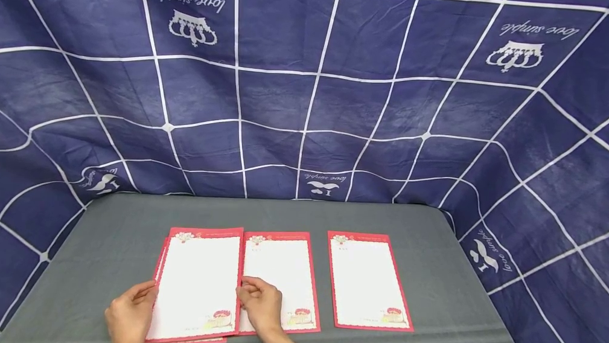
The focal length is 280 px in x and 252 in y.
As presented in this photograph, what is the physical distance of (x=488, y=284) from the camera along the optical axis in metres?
0.695

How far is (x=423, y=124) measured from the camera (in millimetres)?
643

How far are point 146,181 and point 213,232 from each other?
25.6cm

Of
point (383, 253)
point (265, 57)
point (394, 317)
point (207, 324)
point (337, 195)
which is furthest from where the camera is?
point (337, 195)

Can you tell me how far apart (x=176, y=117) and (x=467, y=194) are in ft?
2.553

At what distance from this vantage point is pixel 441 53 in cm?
53.1

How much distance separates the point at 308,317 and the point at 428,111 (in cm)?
56.0

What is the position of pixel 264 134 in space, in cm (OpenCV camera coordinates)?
(-9.6, -9.6, 65.2)

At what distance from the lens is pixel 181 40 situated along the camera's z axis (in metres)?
0.477

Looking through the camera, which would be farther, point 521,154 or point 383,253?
point 383,253

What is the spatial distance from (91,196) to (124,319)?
1.301ft

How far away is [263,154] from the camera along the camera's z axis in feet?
2.344

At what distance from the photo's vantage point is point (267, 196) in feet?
2.770

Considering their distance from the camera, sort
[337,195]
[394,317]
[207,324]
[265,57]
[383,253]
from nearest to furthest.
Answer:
1. [265,57]
2. [207,324]
3. [394,317]
4. [383,253]
5. [337,195]

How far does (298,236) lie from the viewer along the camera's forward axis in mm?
746

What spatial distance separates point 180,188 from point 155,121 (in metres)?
0.328

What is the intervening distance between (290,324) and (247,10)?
2.140 ft

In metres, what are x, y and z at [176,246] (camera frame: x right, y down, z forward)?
(-0.294, 0.190, 0.643)

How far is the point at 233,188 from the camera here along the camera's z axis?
30.73 inches

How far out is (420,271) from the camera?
70.8 cm

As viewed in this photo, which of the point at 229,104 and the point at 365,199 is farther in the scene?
the point at 365,199

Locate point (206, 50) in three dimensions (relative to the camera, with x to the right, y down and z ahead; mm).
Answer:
(-175, -239, 479)

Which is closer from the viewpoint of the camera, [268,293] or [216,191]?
[268,293]
